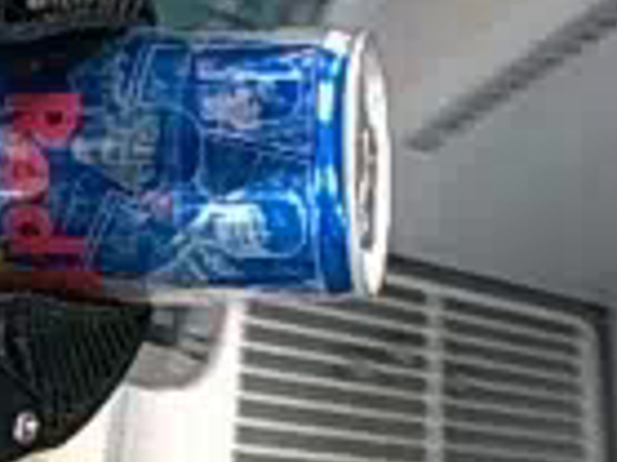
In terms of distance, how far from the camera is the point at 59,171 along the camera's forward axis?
0.15m

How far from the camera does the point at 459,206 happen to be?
667 mm

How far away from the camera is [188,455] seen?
0.64 meters

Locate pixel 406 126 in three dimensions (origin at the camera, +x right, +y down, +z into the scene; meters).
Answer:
(0.057, -0.061, 0.557)

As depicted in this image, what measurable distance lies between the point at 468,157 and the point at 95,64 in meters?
0.46

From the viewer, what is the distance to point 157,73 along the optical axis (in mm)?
158

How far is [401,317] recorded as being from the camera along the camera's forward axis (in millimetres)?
762

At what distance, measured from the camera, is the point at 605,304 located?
856 mm

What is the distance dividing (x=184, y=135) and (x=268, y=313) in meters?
0.55

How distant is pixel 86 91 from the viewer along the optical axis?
0.511 ft

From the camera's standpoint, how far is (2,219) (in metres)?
0.15

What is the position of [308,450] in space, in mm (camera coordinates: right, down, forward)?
(3, 152, 693)

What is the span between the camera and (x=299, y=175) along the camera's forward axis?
15.0cm

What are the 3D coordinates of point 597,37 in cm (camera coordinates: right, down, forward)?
(14.3, -9.6, 45.8)

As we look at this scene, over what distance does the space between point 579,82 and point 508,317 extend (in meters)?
0.35

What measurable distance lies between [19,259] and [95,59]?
0.03 m

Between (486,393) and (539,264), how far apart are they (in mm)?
113
